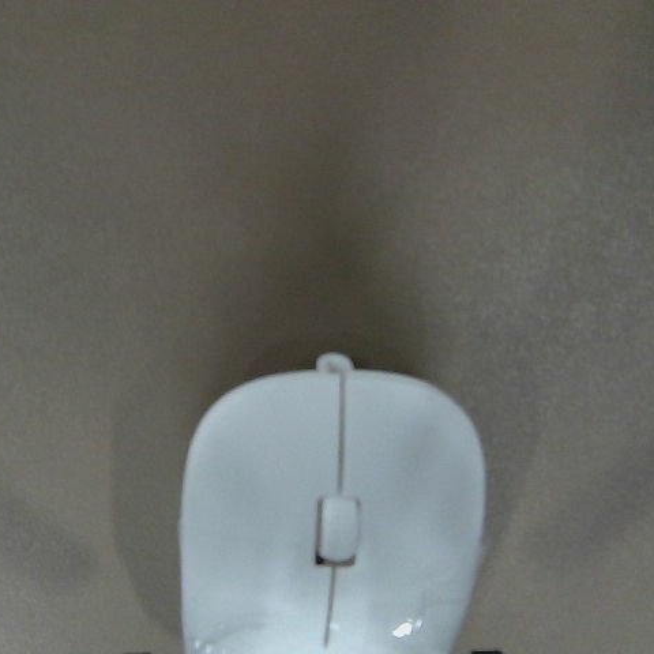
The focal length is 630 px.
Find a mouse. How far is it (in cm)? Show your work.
Pixel: (333, 511)
Edges: (181, 503), (484, 503)
Span in pixels = 484 - 181 = 303 px
Real span ≈ 5.8 cm
Distance from the camera = focal length × real span / span in pixels = 630 × 5.8 / 303 = 12.1 cm
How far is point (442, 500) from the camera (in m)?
0.117
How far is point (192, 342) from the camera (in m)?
0.118
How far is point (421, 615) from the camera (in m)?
0.126
